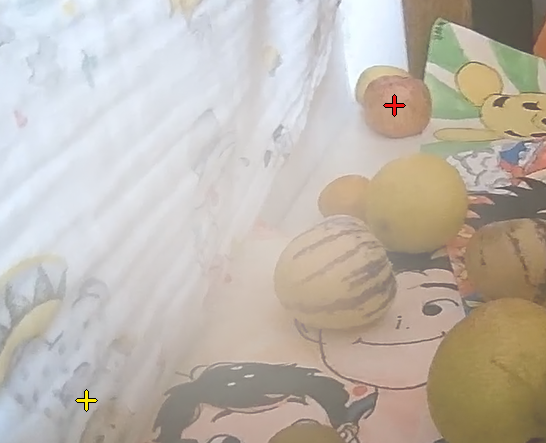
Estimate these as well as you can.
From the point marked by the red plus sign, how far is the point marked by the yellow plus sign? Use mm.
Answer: 429
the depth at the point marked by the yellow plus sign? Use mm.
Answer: 132
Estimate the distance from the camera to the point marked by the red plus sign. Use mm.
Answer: 502
